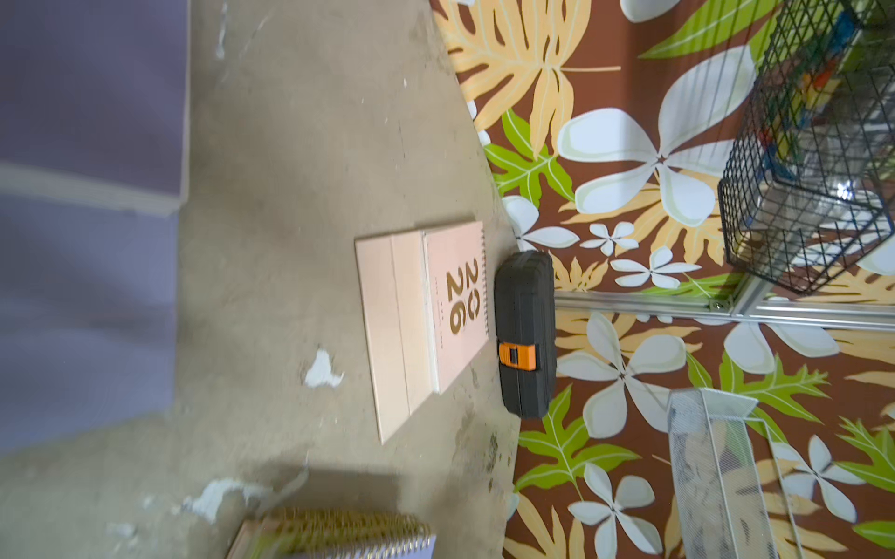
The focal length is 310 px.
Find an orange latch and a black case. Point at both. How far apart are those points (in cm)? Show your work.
Orange latch: pixel (517, 356), depth: about 47.6 cm
Black case: pixel (523, 280), depth: about 45.4 cm
Difference in the image plane: about 10.7 cm
Depth difference = 47.6 - 45.4 = 2.2 cm
Distance = sqrt(difference in the image plane^2 + depth difference^2) = sqrt(10.7^2 + 2.2^2) = 10.9 cm
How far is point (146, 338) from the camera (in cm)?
12.1
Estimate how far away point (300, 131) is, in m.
0.181
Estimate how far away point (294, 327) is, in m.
0.182
